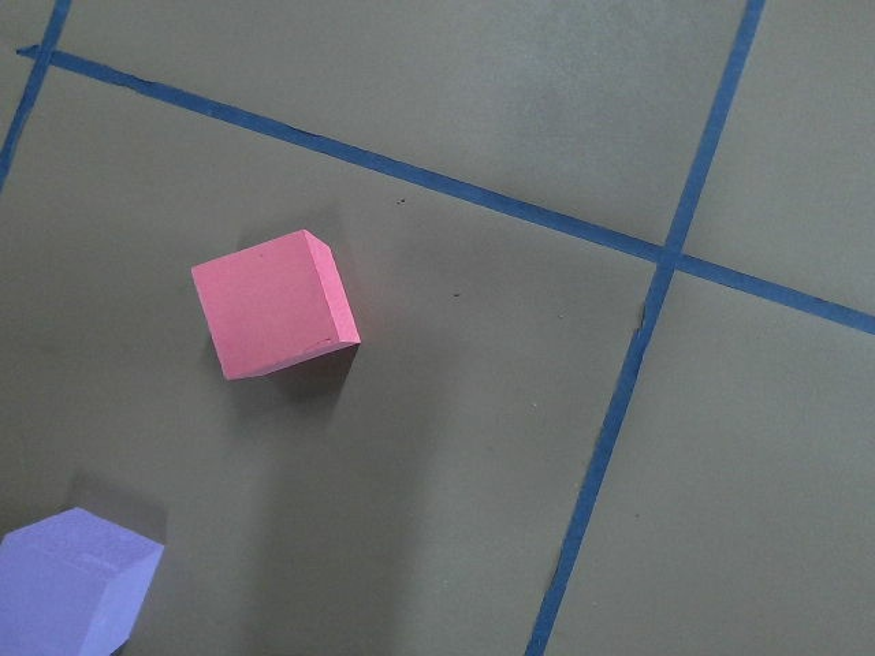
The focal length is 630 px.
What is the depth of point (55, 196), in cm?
38.6
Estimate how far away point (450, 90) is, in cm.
37.6
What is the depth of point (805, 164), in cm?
36.4
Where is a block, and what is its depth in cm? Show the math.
Position in the image: (275, 304)
Edge pixels: (255, 247), (294, 363)
Size in pixels = √((294 − 255)² + (363 − 247)²) = 122 px
True size ≈ 6.2 cm
Distance = focal length × true size ÷ size in pixels = 630 × 6.2 ÷ 122 = 32.0 cm
